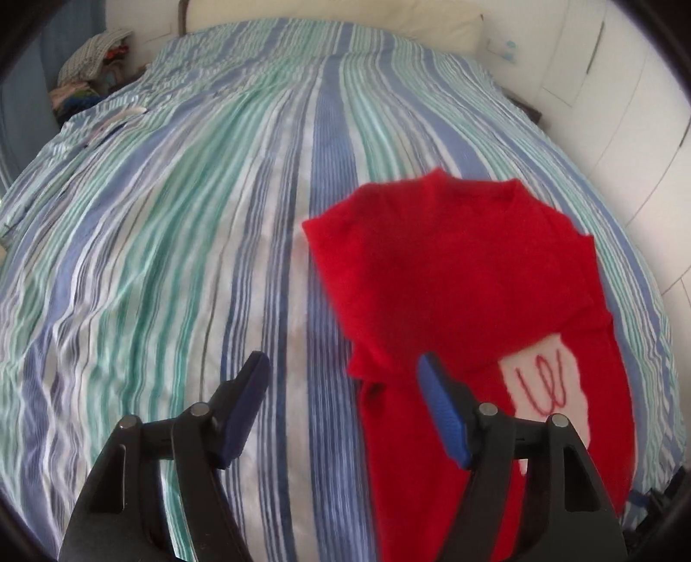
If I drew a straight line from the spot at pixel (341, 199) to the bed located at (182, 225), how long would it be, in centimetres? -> Around 16.1 centimetres, point to point.
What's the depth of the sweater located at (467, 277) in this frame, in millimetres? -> Its depth is about 212 millimetres.
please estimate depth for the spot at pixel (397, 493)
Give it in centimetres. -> Looks like 12.9 centimetres.
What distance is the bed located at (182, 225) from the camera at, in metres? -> I'd say 0.219 metres.
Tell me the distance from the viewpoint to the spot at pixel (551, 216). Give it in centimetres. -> Close to 28.2 centimetres.
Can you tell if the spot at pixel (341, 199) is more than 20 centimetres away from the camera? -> yes
